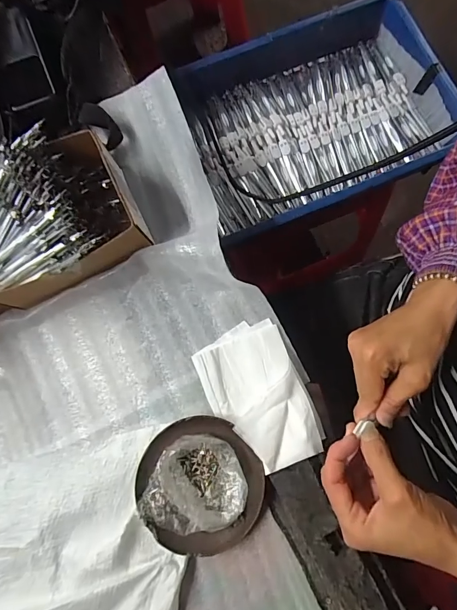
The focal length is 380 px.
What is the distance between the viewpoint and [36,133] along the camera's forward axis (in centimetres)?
36.3

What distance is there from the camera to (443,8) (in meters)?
1.21

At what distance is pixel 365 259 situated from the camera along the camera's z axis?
2.815 feet

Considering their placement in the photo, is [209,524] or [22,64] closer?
[209,524]

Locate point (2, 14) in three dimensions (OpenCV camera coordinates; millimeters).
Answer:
(-249, -324, 420)

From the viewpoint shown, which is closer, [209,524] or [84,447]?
[209,524]

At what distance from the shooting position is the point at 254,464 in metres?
0.37

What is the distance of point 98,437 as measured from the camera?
15.65 inches

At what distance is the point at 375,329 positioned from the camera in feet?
1.05

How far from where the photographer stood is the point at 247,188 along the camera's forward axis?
1.855 feet

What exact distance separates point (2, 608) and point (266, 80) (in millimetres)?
734

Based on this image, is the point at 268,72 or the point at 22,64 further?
the point at 268,72

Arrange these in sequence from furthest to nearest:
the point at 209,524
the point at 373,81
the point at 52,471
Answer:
the point at 373,81 > the point at 52,471 > the point at 209,524

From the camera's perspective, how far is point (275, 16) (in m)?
1.28

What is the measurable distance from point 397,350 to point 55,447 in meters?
0.34

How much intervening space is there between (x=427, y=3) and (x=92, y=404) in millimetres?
1605

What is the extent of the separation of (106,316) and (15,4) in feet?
1.20

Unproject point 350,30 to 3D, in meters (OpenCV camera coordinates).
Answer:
(0.199, -0.446, 0.574)

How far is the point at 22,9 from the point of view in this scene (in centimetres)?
42.7

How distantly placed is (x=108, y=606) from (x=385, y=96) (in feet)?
2.40

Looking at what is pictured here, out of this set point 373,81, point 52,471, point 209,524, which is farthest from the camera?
point 373,81

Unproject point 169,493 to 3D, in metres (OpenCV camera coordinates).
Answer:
(-0.051, 0.169, 0.361)

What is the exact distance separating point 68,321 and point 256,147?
14.26 inches
